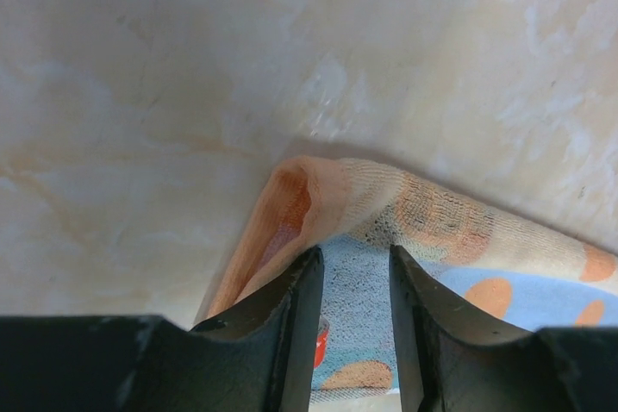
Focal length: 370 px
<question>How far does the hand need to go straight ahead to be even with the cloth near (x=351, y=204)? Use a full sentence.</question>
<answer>The gripper's remaining advance to be level with the cloth near (x=351, y=204) is 0.8 cm.</answer>
